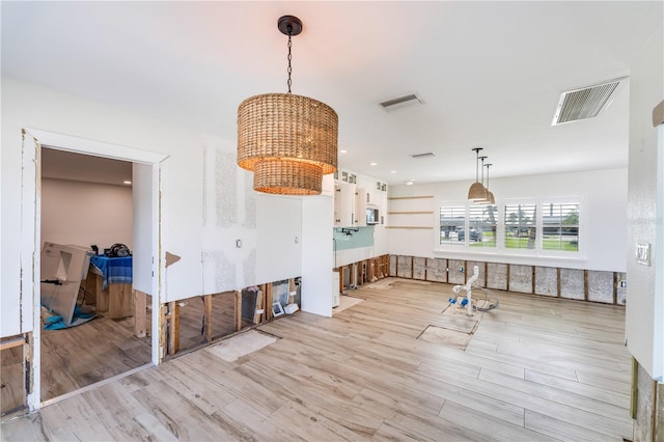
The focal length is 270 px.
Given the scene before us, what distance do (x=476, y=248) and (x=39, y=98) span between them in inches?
313

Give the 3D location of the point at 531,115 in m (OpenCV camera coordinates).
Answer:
(2.07, -1.09, 2.81)

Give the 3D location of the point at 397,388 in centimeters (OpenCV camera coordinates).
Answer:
(64, 162, 262)

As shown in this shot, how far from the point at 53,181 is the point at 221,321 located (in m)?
5.60

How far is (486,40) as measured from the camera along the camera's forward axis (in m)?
1.67

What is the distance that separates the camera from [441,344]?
358cm

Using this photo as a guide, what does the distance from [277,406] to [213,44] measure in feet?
9.28

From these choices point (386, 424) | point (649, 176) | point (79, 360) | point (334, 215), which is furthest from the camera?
point (334, 215)

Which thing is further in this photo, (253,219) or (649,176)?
(253,219)

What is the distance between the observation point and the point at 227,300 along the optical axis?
17.6 ft

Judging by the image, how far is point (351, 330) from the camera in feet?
13.3

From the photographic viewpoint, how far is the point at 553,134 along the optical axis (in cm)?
339

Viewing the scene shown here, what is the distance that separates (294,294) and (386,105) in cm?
355

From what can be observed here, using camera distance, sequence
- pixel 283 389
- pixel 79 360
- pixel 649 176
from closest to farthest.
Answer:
pixel 649 176, pixel 283 389, pixel 79 360

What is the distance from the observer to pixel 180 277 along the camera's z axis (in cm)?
323

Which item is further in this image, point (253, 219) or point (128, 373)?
point (253, 219)

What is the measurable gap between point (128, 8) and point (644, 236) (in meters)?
3.24

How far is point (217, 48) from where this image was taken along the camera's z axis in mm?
1777

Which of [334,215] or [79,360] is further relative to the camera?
[334,215]

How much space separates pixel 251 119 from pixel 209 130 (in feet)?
7.90

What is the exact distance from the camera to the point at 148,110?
109 inches

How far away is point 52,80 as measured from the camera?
2.19 m

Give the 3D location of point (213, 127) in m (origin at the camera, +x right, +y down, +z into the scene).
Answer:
(-1.42, -1.12, 3.24)
